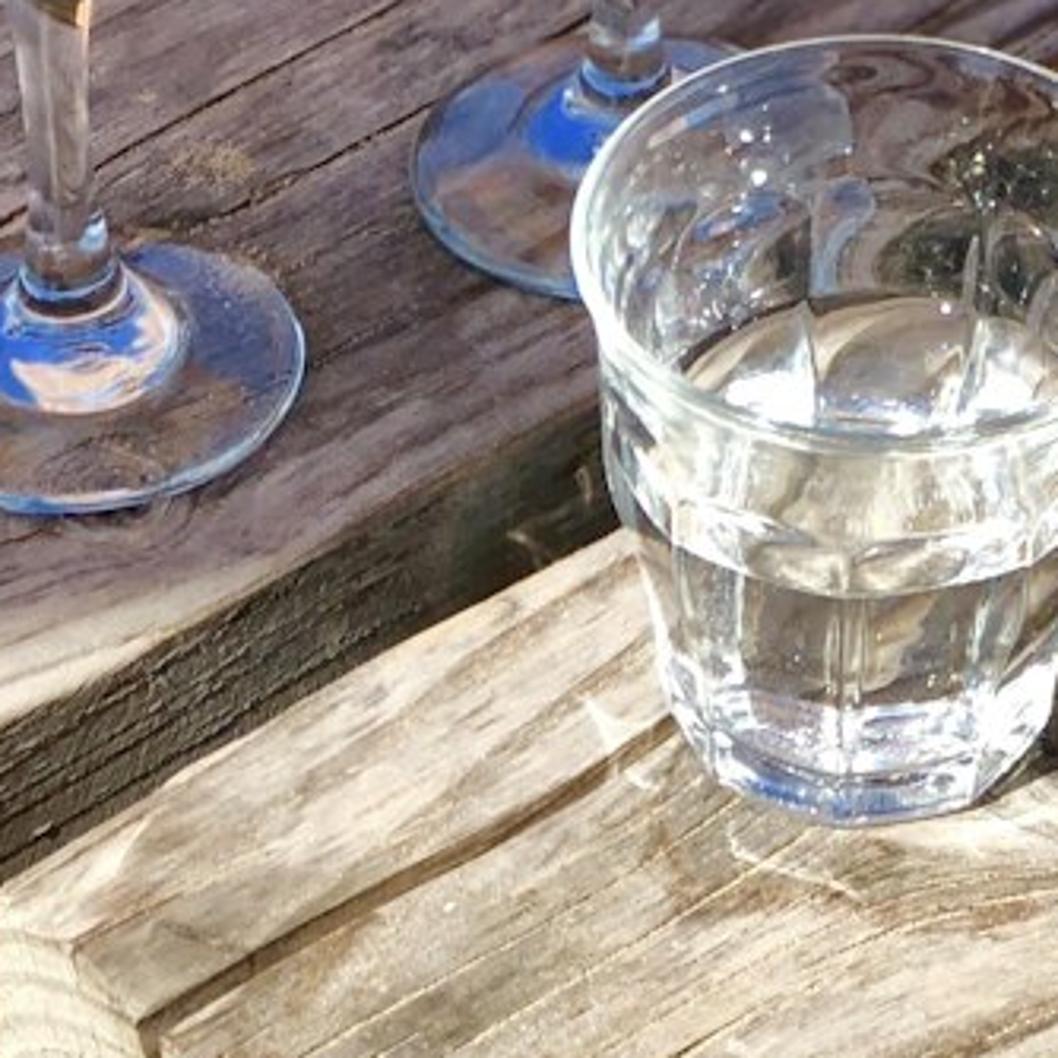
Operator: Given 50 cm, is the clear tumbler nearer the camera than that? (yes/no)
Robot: No
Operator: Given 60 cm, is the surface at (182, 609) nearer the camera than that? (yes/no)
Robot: No
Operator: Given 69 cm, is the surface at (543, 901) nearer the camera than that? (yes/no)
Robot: No
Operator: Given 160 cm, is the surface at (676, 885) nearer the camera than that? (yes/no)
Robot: Yes
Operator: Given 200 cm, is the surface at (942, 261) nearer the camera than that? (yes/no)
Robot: Yes
